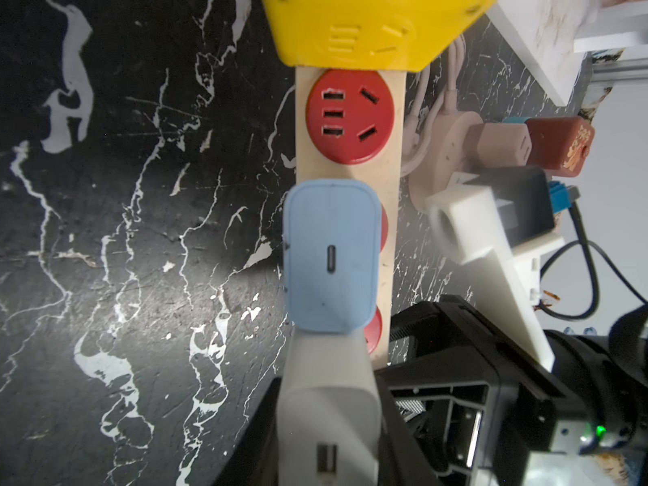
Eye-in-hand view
Q1. Is distance camera to the pink round hub near (446, 167) smaller than 0.47 m?
A1. Yes

Q2. Find the distance between pixel (269, 457) and the camera. Measure in m. Round it. Number only.
A2. 0.07

Q3. what depth is the yellow cube near (369, 29) at
Measure in m. Round it. Number only.
A3. 0.07

Q4. Please report the distance between the lens and the white plug near (328, 421). Measure in m. Round it. Number only.
A4. 0.07

Q5. Could you estimate how far pixel (598, 168) is from the camera, in m? Round it. Number only.
A5. 0.61

Q6. What depth does the camera see pixel (152, 463) at, in m? Round it. Number only.
A6. 0.19

Q7. So how far away from us is pixel (305, 75) in this picture, in m? Round it. Number only.
A7. 0.10

